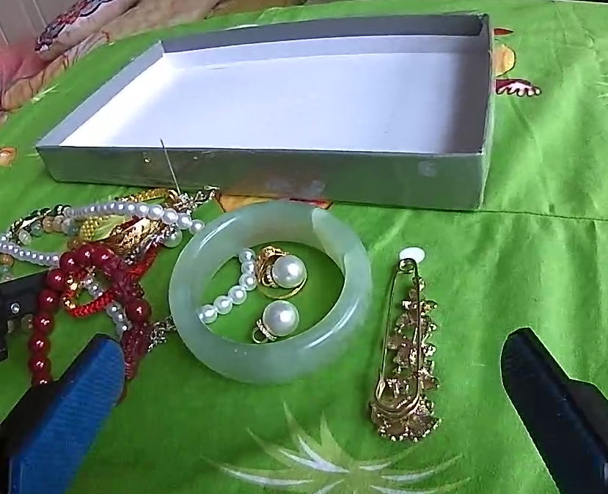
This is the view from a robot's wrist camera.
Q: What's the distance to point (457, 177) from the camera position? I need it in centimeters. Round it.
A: The camera is 18 cm from point (457, 177).
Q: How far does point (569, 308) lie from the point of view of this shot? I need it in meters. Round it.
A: Its depth is about 0.15 m.
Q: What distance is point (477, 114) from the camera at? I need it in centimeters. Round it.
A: That's 23 cm.
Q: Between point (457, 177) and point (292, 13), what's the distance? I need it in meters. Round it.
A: Close to 0.33 m.
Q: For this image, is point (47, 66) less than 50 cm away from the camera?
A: no
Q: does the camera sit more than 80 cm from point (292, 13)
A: no
